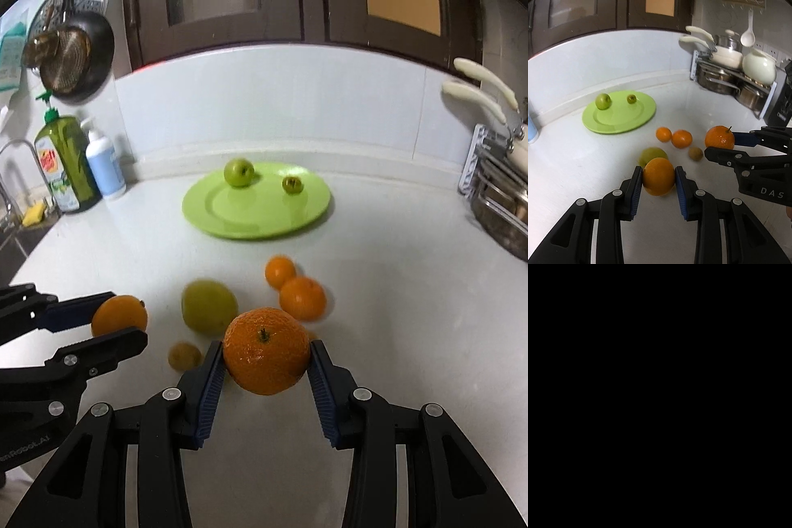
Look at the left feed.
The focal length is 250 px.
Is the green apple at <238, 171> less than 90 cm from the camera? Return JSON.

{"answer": true}

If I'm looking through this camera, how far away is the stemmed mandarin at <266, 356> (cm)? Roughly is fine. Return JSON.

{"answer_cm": 9}

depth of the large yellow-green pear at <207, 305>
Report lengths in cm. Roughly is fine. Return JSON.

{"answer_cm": 20}

